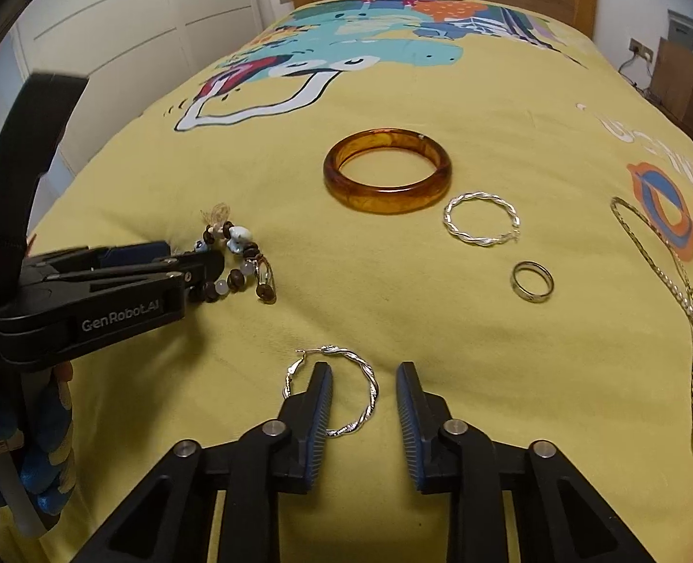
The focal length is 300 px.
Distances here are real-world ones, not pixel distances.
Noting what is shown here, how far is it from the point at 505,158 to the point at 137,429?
26.1 cm

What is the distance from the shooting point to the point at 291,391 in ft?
0.36

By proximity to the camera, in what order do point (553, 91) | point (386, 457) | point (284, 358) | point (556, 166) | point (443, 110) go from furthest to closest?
point (553, 91), point (443, 110), point (556, 166), point (284, 358), point (386, 457)

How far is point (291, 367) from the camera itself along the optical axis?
0.11m

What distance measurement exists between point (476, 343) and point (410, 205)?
78mm

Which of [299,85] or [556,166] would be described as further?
[299,85]

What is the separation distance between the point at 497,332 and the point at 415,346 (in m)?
0.03

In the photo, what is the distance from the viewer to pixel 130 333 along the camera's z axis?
90mm

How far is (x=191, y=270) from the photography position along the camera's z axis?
0.13 meters

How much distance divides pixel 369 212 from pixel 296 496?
0.13 m

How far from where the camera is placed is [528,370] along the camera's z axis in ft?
0.31

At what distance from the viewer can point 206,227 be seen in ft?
0.54

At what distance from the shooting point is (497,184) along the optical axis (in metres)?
0.15

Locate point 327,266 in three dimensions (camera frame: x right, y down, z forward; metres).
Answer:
(-0.009, -0.007, 0.137)

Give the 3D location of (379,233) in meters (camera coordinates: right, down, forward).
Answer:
(0.016, -0.023, 0.143)

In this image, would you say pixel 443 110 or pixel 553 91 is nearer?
pixel 443 110

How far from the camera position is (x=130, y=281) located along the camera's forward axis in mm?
94

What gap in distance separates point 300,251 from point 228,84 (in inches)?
16.79

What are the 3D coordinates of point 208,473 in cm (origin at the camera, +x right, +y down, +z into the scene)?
(-3.8, 5.0, 6.1)

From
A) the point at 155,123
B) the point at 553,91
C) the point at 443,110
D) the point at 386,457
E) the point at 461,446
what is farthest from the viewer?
the point at 155,123

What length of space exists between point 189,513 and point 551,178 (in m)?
0.23

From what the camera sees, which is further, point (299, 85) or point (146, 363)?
point (299, 85)

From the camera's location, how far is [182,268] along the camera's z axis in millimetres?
125
